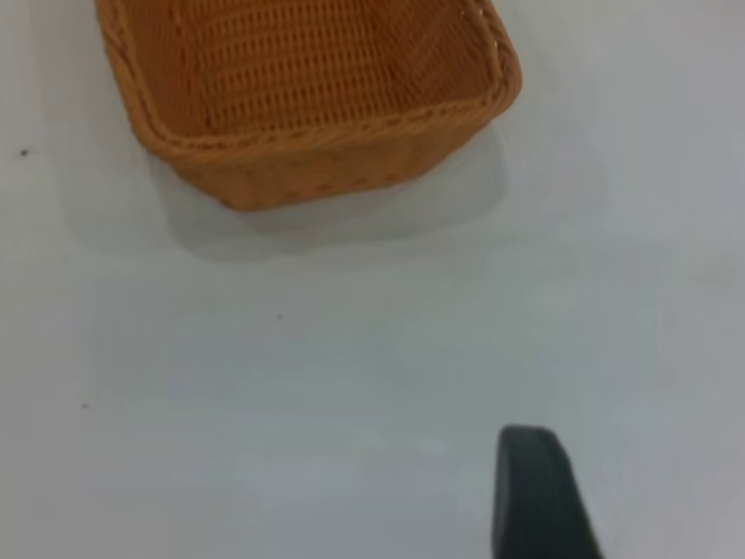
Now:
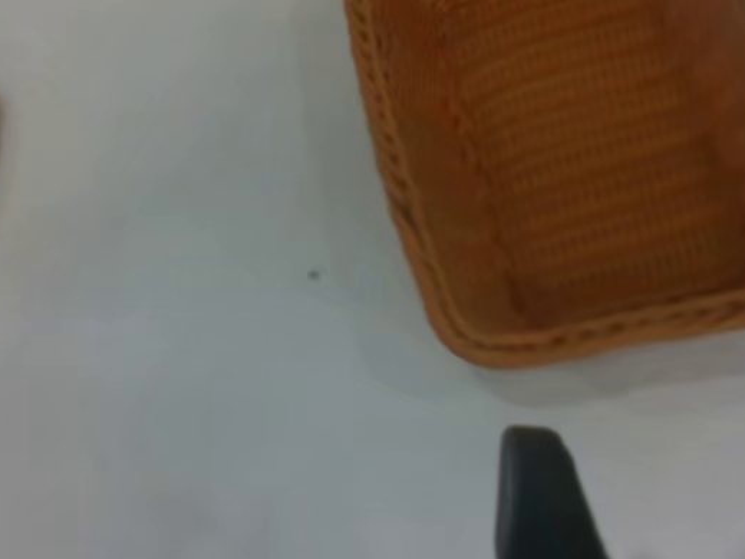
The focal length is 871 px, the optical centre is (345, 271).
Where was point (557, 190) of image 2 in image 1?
[265, 92]
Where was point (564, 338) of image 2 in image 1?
[253, 141]
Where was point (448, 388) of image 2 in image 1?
[152, 247]
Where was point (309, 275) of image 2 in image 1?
[22, 150]
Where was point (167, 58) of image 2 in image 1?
out of view
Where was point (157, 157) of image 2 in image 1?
out of view
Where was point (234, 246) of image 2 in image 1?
out of view
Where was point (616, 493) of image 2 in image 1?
[297, 328]
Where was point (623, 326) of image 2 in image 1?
[303, 135]
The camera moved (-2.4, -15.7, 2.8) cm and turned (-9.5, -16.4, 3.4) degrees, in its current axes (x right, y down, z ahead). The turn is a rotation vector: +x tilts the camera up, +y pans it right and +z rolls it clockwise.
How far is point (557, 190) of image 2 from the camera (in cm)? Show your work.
Same point in image 1: (265, 92)
Lens distortion: small
Without the rotation = (265, 92) rotated by (9.5, 16.4, -3.4) degrees = (504, -72)
Disparity in y = -72 − 190 = -262 px
Pixels from centre = -72 − 271 = -343 px
Depth = (focal length × move down − pixels from centre × move ahead) / disparity = (871 × (-15.7) − (-343) × 2.8) / (-262) = (-13674.7 − (-960.4)) / (-262) = -12714.3 / (-262) = 48.5 cm
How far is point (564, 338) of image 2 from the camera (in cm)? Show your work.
Same point in image 1: (253, 141)
Lens distortion: small
Without the rotation = (253, 141) rotated by (9.5, 16.4, -3.4) degrees = (494, -16)
Disparity in y = -16 − 338 = -354 px
Pixels from centre = -16 − 271 = -287 px
Depth = (focal length × move down − pixels from centre × move ahead) / disparity = (871 × (-15.7) − (-287) × 2.8) / (-354) = (-13674.7 − (-803.6)) / (-354) = -12871.1 / (-354) = 36.4 cm
